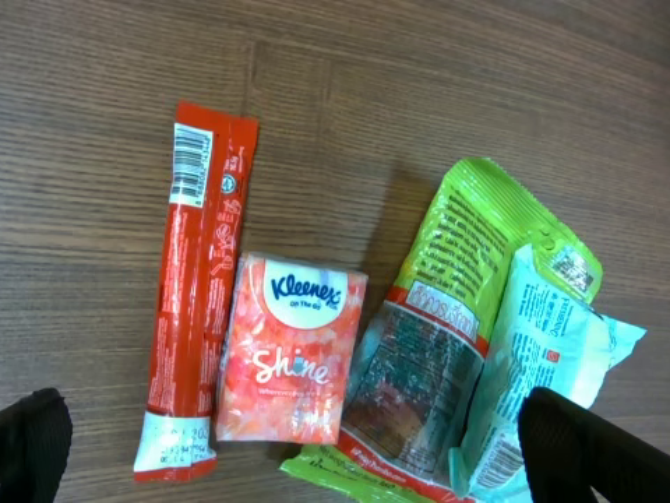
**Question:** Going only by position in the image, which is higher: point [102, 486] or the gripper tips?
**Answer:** The gripper tips.

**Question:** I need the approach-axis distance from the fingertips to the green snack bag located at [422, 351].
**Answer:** 0.095 metres.

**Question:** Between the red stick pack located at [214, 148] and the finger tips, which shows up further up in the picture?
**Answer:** The red stick pack located at [214, 148].

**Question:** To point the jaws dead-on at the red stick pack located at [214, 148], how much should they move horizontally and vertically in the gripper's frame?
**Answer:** Left by 0.034 metres; up by 0.028 metres.

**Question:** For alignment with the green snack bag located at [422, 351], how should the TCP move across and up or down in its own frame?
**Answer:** Right by 0.058 metres; down by 0.059 metres.

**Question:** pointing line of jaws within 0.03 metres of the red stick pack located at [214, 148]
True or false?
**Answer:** False.

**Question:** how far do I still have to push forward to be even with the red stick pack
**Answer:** 0.116 metres.

